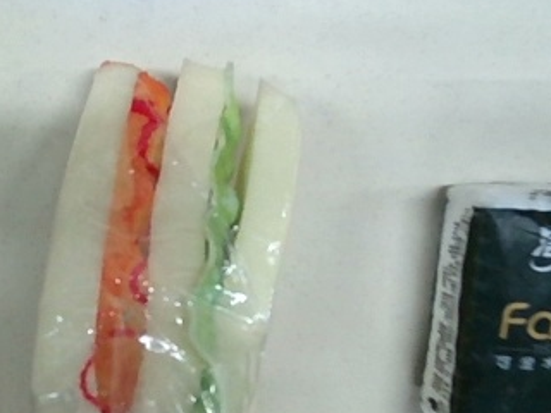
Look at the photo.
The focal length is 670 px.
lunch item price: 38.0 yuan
Operator: Can you measure the sandwich located at (162, 343) to the surface at (9, 274)?
Robot: Roughly 0.091 meters.
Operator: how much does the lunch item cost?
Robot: the lunch item costs 38.0 yuan.
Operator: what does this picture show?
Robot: a clear-wrapped sandwich with orange and green fillings lies on a pale surface, with part of a black and white packet at the right edge.
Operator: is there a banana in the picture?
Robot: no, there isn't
Operator: hey which is further back, the surface at (491, 86) or the surface at (186, 310)
Robot: The surface at (491, 86) is the farther one.
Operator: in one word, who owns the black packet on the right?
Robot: unknown
Operator: Say whether the sandwich located at (162, 343) sits closer to the lens than the surface at (9, 274) does.
Robot: yes
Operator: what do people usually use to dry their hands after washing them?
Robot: a towel
